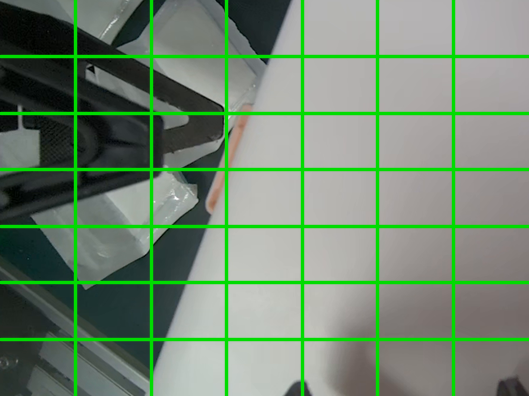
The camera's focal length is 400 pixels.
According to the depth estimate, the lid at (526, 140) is 8.4 cm from the camera.
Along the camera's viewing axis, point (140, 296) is 34.9 cm out.
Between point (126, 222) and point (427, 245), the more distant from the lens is point (126, 222).
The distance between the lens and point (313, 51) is 11.2 cm.
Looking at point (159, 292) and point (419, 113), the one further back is point (159, 292).
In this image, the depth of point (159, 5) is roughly 32.2 cm.
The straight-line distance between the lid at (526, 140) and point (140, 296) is 31.4 cm.
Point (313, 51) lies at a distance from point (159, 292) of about 26.5 cm.
